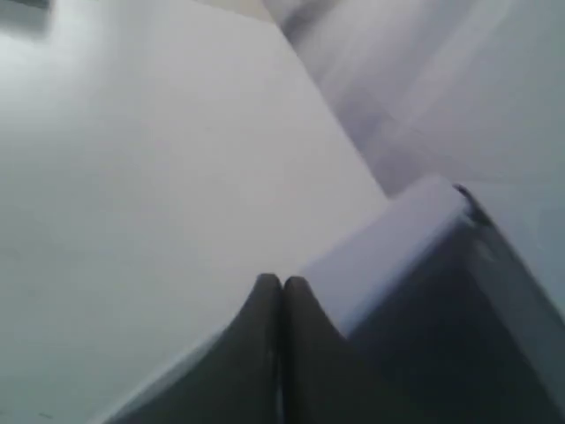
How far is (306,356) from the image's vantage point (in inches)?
3.10

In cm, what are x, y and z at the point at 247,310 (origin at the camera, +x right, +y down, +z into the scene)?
(-0.7, 2.6, 9.6)

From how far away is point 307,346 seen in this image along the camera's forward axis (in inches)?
3.22

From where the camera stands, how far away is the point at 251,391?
2.60 inches

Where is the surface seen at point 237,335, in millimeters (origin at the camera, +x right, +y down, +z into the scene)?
(-9, 28, 86)

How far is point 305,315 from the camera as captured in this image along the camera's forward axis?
0.306 ft

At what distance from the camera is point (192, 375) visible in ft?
0.23

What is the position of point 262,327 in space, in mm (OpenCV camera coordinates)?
(-4, 27, 88)

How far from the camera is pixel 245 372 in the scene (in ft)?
0.24

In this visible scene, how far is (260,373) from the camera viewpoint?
0.07 meters

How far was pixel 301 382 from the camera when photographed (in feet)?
0.24

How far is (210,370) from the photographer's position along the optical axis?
0.07 metres
